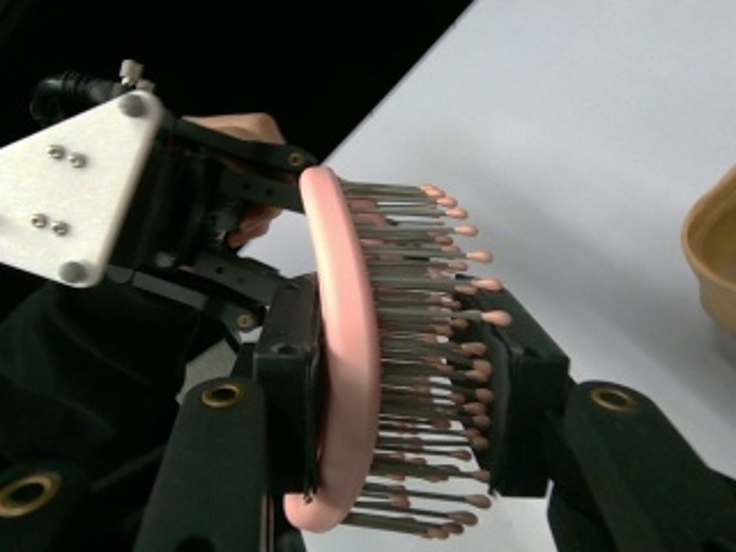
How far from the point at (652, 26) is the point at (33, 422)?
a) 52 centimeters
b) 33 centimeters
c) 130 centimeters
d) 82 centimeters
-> a)
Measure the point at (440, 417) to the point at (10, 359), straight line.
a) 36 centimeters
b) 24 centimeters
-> a)
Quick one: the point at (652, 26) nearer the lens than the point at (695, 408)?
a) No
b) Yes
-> a)
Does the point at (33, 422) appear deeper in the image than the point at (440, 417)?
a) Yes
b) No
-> a)
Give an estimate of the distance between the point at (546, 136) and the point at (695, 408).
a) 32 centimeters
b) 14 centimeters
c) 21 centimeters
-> c)
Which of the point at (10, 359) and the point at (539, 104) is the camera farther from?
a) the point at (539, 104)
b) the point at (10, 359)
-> a)
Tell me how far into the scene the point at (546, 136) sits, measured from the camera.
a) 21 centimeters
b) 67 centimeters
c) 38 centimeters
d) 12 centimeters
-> c)
